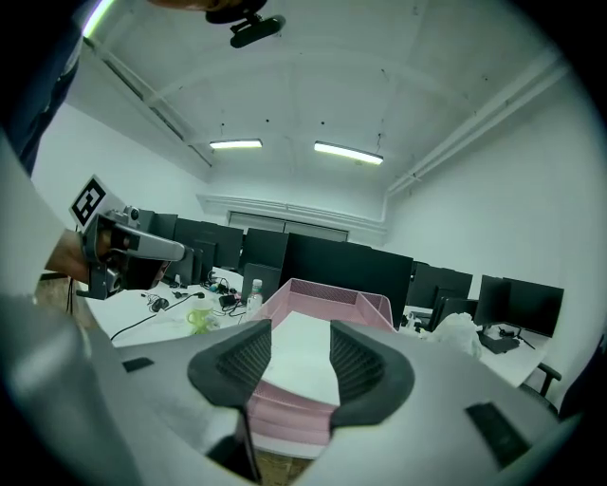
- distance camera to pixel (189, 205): 3169 mm
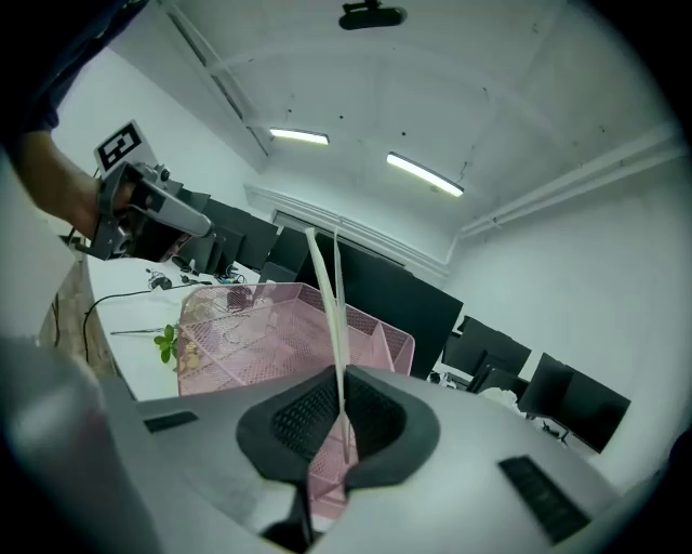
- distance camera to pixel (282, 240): 1020 mm
